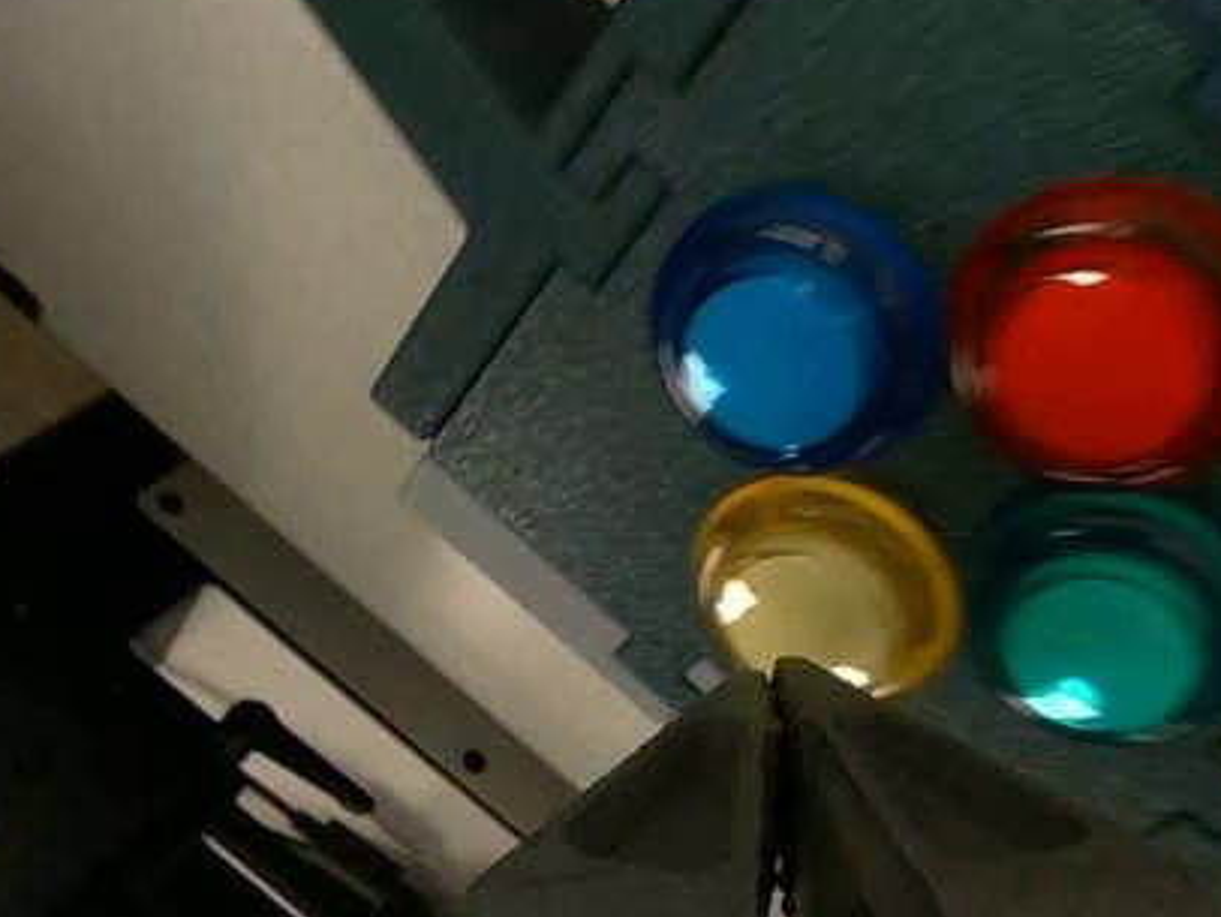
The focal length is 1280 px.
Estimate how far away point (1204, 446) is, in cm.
12.8
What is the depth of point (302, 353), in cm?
29.4
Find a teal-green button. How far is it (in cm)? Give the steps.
Position in the image: (1108, 617)
Opposite edges: (996, 646), (1210, 646)
Size in pixels = 1210 − 996 = 214 px
Physical size ≈ 2.2 cm
Depth = focal length × physical size ÷ size in pixels = 1280 × 2.2 ÷ 214 = 13.2 cm
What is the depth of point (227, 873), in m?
0.375
